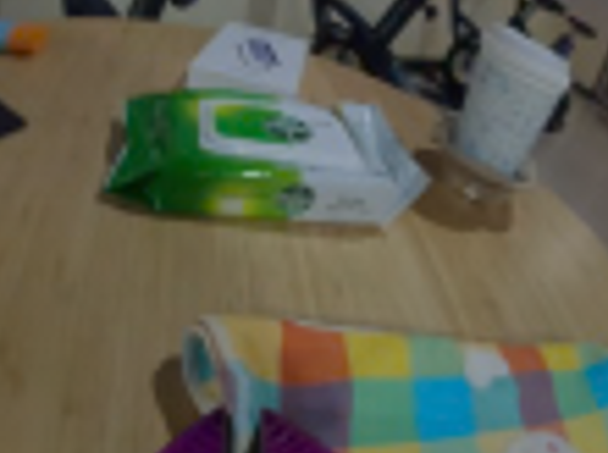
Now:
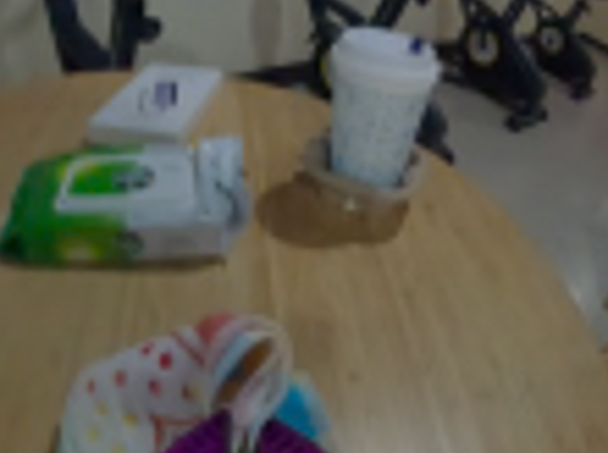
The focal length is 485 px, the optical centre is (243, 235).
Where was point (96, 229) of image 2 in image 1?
[264, 177]
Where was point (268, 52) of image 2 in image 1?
hidden
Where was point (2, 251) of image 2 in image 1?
[121, 191]
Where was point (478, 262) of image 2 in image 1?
[575, 260]
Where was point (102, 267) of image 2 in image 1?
[254, 224]
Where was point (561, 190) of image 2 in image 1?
hidden
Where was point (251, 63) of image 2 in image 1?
hidden
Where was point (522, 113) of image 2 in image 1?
hidden
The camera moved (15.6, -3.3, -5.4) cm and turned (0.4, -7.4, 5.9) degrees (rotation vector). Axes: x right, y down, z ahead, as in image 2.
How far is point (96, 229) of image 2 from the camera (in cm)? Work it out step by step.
Same point in image 1: (264, 177)
Lens distortion: small
With the camera's turn undone = (264, 177) rotated by (-0.4, 7.4, -5.9) degrees = (321, 175)
Parallax in x = 321 − 96 = 225 px
Pixels from centre = 321 − 243 = 78 px
Depth = (focal length × move right − pixels from centre × move ahead) / parallax = (485 × 15.6 − 78 × (-5.4)) / 225 = (7566 − (-421.2)) / 225 = 7987.2 / 225 = 35.5 cm
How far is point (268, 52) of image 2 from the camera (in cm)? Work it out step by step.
Same point in image 1: hidden, so can't triangulate
Depth ≈ 248.6 cm
